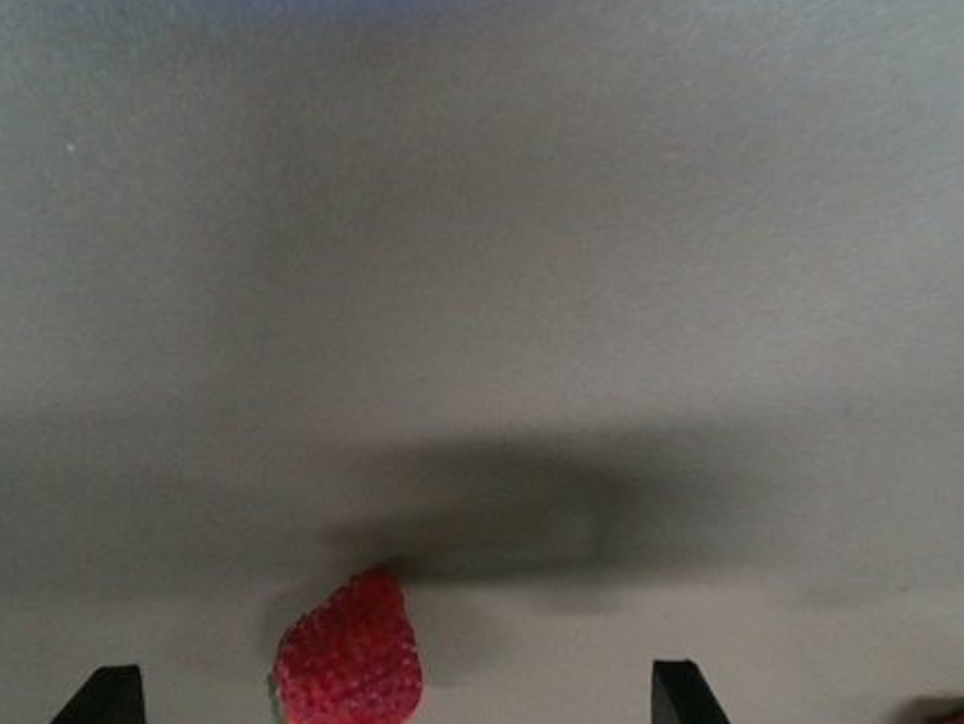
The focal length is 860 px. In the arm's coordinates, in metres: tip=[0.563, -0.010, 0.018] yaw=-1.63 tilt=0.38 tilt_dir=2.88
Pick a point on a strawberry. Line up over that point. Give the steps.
Strawberry: at (345, 682)
Spot straight below the gripper: (407, 633)
Offset right in the picture ~ -0.012 m
Offset up in the picture ~ -0.006 m
Picture right, in the arm's axes = (cos(yaw), sin(yaw)) = (cos(-1.63), sin(-1.63)) = (-0.059, -0.998)
Picture up, in the arm's axes = (-sin(yaw), cos(yaw)) = (0.998, -0.059)
Move = offset right * picture right + offset up * picture up = -0.012 * (-0.059, -0.998) + (-0.006) * (0.998, -0.059) = (-0.005, 0.012) m
Goal = tip + move = (0.563, -0.010) + (-0.005, 0.012) = (0.558, 0.002) m
Distance to move = sqrt((-0.005)**2 + 0.012**2) = 0.013 m
Lined up to begin with (within 0.02 m)? 0.013 < 0.02, so yes
